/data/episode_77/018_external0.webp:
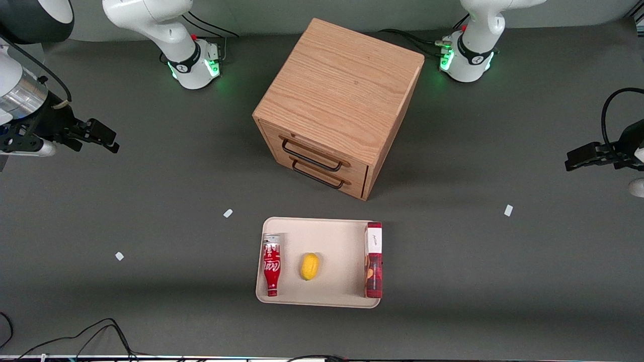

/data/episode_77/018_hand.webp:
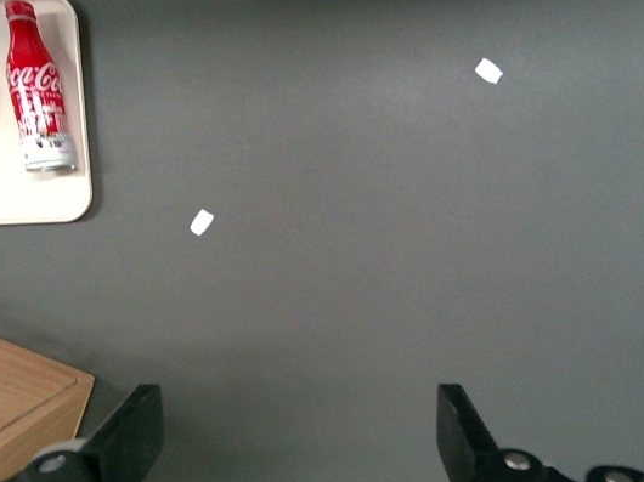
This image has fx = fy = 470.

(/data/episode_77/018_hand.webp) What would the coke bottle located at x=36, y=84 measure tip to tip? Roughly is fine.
19 centimeters
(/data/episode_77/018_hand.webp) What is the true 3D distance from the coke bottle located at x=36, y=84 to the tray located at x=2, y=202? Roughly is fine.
16 centimeters
